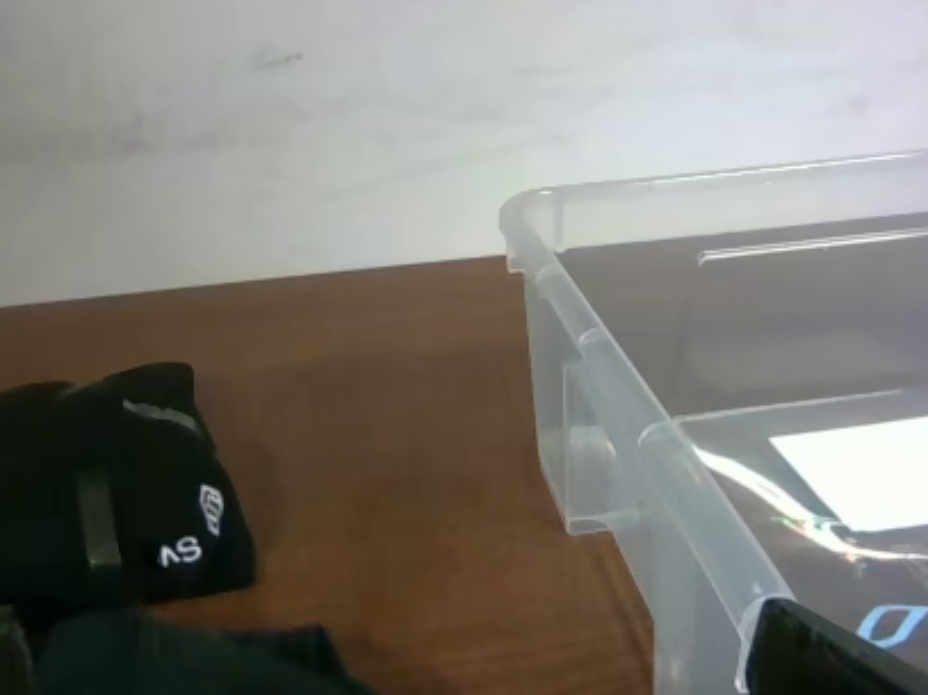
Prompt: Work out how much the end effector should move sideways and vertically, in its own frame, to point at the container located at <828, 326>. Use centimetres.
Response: Right: 22.7 centimetres, then down: 7.1 centimetres

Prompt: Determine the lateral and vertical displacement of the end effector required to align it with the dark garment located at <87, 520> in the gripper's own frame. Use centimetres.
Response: Left: 12.6 centimetres, then down: 11.3 centimetres

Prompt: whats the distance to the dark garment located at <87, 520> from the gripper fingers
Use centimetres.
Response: Approx. 24.4 centimetres

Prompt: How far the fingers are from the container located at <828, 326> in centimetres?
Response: Approx. 37.3 centimetres

